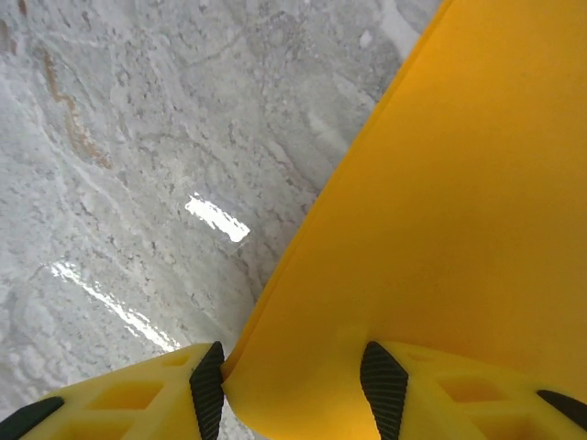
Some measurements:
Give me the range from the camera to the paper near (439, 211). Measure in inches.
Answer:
3.0 in.
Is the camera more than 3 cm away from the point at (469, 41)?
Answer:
Yes.
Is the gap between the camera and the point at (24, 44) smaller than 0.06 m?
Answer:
No.
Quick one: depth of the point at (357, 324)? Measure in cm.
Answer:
8.6 cm.
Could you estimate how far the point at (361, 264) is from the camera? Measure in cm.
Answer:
8.2 cm.
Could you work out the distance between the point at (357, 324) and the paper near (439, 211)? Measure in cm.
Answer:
3.3 cm.
